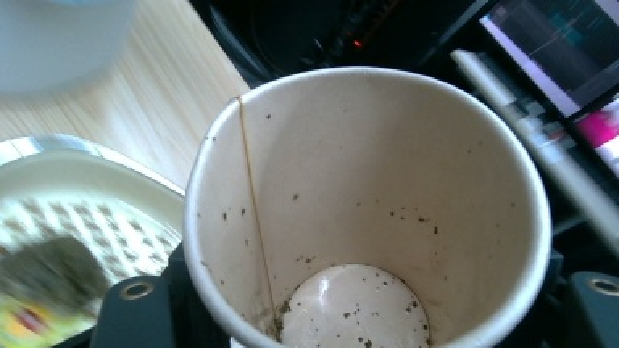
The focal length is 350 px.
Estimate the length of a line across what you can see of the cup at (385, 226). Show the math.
True size ~ 7.0 cm
Opposite edges: (184, 226), (548, 226)
Apparent size = 548 - 184 = 364 px
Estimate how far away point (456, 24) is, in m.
1.47
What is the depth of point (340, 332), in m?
0.13
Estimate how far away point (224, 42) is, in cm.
172.5
